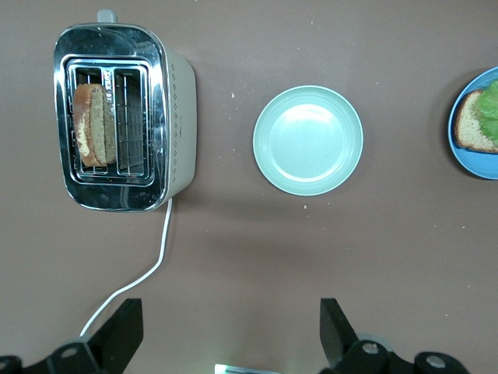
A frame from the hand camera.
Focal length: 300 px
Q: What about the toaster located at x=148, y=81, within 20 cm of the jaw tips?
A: no
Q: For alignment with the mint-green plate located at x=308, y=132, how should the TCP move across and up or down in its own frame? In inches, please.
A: To line the gripper up with the mint-green plate located at x=308, y=132 in its own frame, it should move 4.5 in right and 5.3 in up.
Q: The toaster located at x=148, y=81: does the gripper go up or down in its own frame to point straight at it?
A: For pointing at the toaster located at x=148, y=81, the required vertical shift in the gripper's own frame is up.
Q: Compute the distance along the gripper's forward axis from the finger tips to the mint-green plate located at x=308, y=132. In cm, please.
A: The approach-axis offset between the TCP and the mint-green plate located at x=308, y=132 is 40.9 cm.
